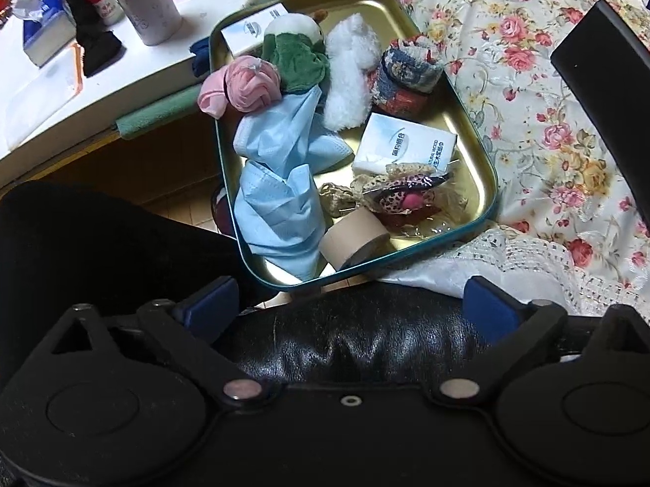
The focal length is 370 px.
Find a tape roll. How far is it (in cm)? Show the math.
Position in the image: (354, 241)
Edge pixels: (327, 261), (377, 219)
Span in the image = √((377 − 327)² + (261 − 219)²) = 65 px
True span ≈ 4.4 cm
Distance from the camera = focal length × true span ÷ span in the image = 370 × 4.4 ÷ 65 = 25.0 cm
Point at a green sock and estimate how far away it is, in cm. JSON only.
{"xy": [297, 58], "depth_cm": 29.3}
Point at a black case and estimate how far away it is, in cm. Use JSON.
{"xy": [640, 115], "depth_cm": 19.5}
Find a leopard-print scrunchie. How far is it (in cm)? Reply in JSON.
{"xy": [401, 194], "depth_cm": 24.0}
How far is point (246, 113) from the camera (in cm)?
30.2
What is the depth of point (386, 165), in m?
0.249
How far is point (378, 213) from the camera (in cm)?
26.3
